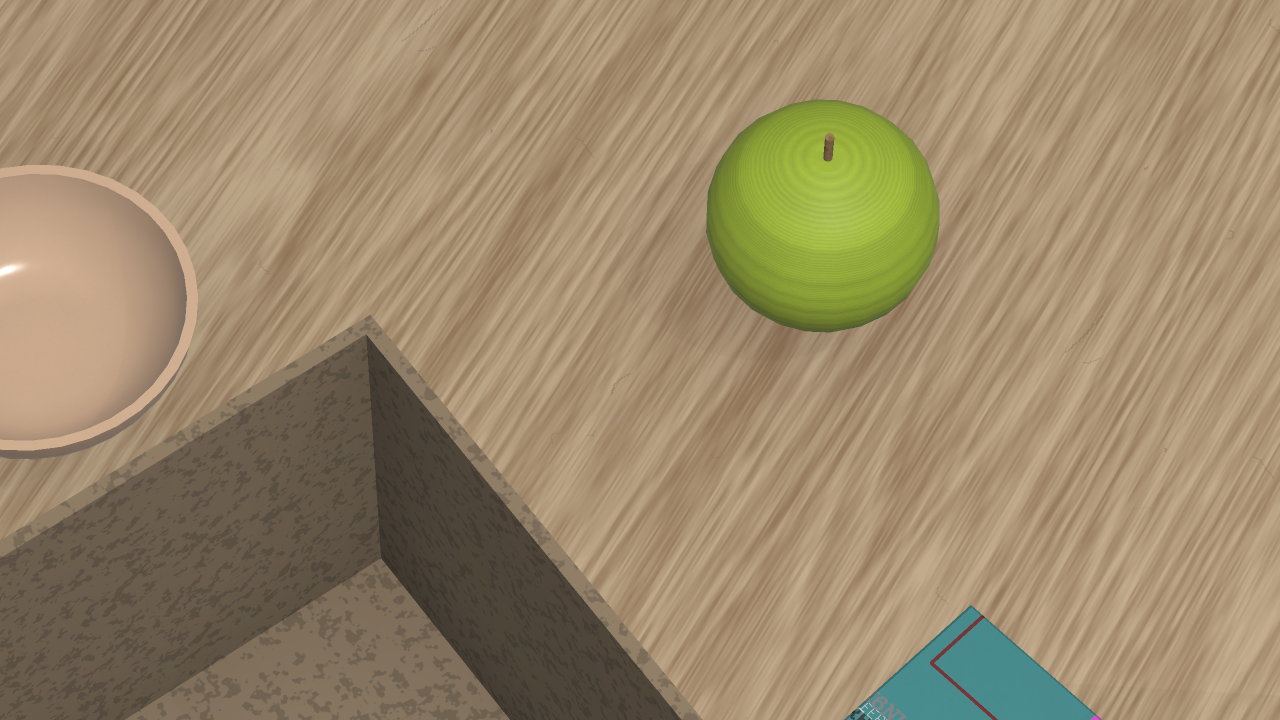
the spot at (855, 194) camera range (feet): 4
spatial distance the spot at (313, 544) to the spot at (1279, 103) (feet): 1
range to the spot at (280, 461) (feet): 4
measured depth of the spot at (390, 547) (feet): 4
